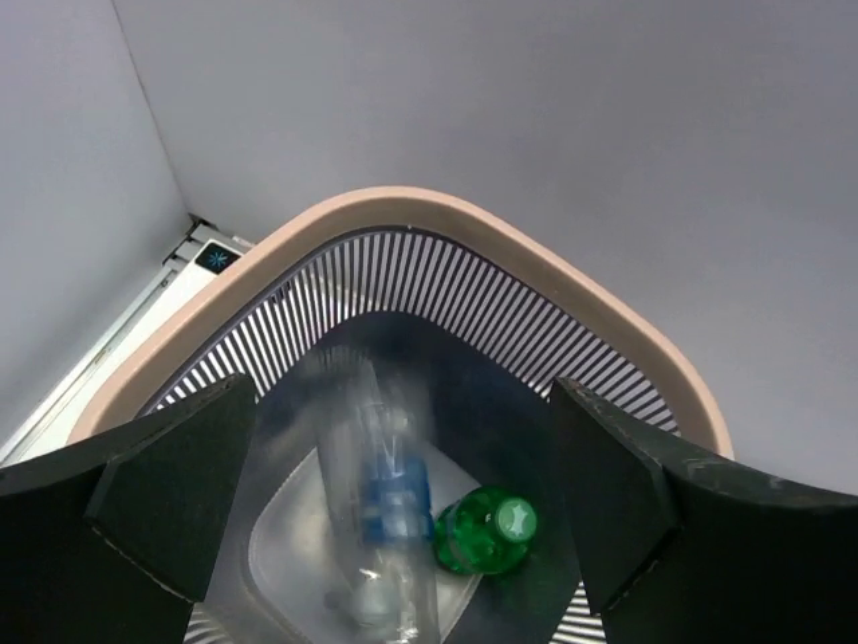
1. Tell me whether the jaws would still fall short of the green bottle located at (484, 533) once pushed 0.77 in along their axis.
yes
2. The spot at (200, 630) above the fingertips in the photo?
no
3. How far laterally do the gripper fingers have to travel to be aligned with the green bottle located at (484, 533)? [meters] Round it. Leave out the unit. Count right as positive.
0.05
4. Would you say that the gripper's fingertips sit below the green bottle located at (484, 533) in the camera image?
no
